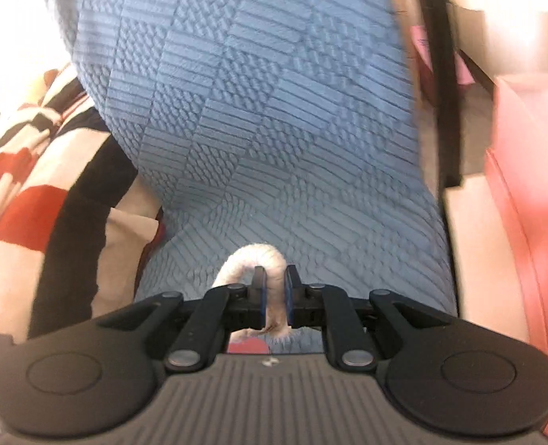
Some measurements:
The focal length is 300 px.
Compared with the spot at <426, 224>, is the spot at <465, 52> closer to the camera? True or false? False
Give me the range from the camera to the spot at <183, 100>. Give it in millimetres. Leave out the unit. 285
farther from camera: the spot at <88, 281> or the spot at <397, 26>? spot at <88, 281>
How far away from the viewer does the spot at <331, 265> sit? Give it in millimetres. Leave out the unit. 272
Tell me the distance between the spot at <88, 281> and the spot at <183, 100>. Give it in millimetres. Leave out the unit. 240
In three-dimensional space, how far apart are the spot at <331, 265> and the spot at <91, 313>? Give it in millimetres. Leave out the unit. 281
Depth to the spot at <91, 313>, please. Give it in millimetres. Leave out the unit. 292
The spot at <397, 26> is how far from the spot at <426, 224>? Give it in millimetres. Leave out the unit. 190
